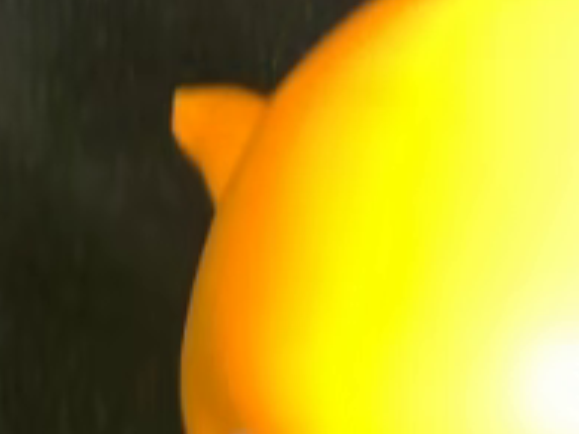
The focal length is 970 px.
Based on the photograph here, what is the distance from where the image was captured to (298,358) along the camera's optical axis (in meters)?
0.073

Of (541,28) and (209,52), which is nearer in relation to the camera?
(541,28)

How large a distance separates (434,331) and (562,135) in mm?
18

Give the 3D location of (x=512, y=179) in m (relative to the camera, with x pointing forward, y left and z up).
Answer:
(0.073, -0.016, 0.003)

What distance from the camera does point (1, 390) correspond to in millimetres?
214

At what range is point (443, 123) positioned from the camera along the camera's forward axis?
7.5cm

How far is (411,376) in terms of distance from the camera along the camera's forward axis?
0.228 ft

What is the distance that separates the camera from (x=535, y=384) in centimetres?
6.9

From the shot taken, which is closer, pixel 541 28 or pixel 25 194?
pixel 541 28

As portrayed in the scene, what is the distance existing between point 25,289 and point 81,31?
0.208ft

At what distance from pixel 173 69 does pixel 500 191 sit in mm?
166

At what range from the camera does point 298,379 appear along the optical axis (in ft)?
0.237

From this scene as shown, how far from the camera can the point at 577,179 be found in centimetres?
7.3

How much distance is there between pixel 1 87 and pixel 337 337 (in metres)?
0.180

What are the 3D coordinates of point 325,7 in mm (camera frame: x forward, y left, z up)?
(229, -8, 48)

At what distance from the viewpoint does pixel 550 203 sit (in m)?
0.072

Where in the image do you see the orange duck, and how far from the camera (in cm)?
[497, 295], 7.0 cm

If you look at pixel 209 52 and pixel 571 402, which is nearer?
pixel 571 402
